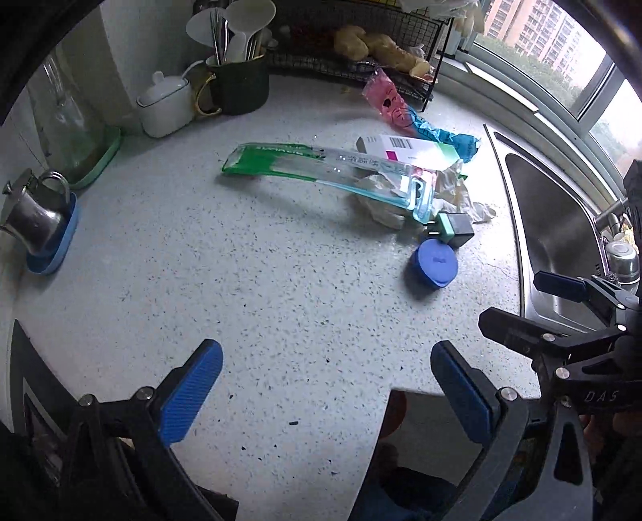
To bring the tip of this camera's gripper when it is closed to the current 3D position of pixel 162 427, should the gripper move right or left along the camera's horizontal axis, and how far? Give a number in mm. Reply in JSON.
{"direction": "left", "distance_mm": 50}

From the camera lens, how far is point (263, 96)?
28.2 centimetres

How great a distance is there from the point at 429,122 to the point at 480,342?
33.9cm

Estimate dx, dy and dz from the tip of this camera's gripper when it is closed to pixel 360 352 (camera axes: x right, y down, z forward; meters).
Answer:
(0.030, 0.033, 0.058)

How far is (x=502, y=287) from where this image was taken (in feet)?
0.741

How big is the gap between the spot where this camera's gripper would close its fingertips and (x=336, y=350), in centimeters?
6.6

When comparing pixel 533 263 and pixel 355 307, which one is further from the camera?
pixel 533 263

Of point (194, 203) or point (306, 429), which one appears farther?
point (194, 203)

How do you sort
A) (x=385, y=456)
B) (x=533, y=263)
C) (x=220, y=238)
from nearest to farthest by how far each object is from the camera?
(x=385, y=456) < (x=220, y=238) < (x=533, y=263)

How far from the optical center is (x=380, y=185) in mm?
216

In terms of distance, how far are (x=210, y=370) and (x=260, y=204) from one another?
0.575ft

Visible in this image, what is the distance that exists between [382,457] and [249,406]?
11.9cm

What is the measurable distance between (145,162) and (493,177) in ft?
1.657

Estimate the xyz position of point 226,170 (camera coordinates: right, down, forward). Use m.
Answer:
(-0.103, -0.103, 0.228)

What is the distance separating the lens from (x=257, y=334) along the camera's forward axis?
186mm

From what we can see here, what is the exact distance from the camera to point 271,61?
307 millimetres

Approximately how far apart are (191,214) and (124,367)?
0.167 metres

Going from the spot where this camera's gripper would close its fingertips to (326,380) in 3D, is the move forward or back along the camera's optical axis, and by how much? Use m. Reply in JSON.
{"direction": "forward", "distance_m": 0.048}

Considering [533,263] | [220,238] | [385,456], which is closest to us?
[385,456]

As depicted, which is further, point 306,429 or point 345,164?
point 345,164

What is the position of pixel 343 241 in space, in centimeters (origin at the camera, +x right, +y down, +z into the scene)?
(1.7, -2.6, 22.4)

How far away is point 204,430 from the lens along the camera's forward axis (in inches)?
5.92

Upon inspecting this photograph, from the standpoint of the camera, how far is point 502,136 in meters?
0.356

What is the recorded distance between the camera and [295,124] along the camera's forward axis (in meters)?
0.283

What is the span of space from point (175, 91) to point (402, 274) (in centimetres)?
35.2

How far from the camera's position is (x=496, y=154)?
322 mm

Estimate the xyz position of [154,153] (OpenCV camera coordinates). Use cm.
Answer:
(-23.2, -15.8, 24.7)
